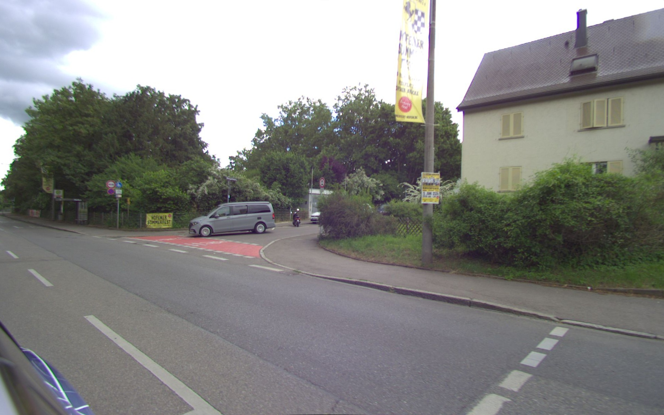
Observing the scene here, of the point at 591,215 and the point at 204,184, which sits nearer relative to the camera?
the point at 591,215

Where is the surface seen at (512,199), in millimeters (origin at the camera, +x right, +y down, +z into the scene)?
(4857, -179, 9039)

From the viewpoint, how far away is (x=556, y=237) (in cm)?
776

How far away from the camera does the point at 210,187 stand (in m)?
25.1

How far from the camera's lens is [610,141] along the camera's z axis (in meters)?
16.1

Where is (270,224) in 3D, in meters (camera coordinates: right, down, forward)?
(-3.53, 1.08, 21.53)

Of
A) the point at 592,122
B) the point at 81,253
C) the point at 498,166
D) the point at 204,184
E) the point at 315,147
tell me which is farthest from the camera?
the point at 315,147

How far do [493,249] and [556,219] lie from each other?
5.64ft

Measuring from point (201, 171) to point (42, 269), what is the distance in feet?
55.0

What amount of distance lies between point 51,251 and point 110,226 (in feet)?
48.2

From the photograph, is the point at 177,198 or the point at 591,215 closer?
the point at 591,215

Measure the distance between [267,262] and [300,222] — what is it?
14.2 m

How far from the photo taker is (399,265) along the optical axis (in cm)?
1006

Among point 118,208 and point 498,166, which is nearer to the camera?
point 498,166

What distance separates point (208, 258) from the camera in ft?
41.9

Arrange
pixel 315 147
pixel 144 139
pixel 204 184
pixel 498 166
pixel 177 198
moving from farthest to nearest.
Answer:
pixel 315 147, pixel 144 139, pixel 204 184, pixel 177 198, pixel 498 166

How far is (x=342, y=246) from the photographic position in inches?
522

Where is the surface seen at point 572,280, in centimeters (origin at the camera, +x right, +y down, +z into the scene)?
(516, 151, 724)

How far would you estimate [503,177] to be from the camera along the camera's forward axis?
1913cm

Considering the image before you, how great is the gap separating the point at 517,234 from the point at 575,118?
12703 mm

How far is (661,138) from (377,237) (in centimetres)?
1178

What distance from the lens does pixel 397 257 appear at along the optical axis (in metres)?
10.6

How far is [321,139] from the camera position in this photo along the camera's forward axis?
5607 cm
